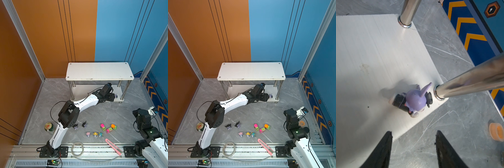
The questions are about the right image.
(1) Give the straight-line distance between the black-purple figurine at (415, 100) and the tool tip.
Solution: 4 cm
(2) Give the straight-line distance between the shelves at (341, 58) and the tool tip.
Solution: 14 cm
